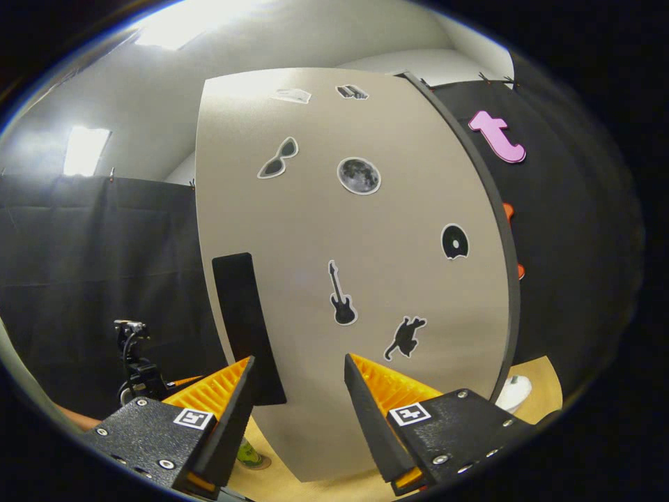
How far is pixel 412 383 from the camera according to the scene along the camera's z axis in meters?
0.096

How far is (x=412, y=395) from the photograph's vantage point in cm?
8.6

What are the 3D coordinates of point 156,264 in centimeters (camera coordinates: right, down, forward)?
(-83.2, 6.9, 80.5)

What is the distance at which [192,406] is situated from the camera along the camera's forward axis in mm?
66

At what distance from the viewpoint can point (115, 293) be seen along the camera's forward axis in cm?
62.7

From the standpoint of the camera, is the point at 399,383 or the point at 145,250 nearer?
the point at 399,383

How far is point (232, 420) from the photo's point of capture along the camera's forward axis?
67mm

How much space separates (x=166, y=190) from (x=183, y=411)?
3.657 feet

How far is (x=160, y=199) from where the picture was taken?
2.593 ft

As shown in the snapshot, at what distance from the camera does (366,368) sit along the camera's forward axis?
12.2 centimetres

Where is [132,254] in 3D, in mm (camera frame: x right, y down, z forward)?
(-1023, 10, 796)

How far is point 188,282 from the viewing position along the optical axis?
803 mm

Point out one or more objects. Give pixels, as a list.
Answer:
- black handle strip (246, 321)

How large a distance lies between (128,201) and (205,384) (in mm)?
1328

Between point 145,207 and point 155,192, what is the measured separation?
0.358 feet

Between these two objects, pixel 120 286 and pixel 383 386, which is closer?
pixel 383 386

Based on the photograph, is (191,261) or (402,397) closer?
(402,397)

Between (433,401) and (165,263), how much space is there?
1.095 meters
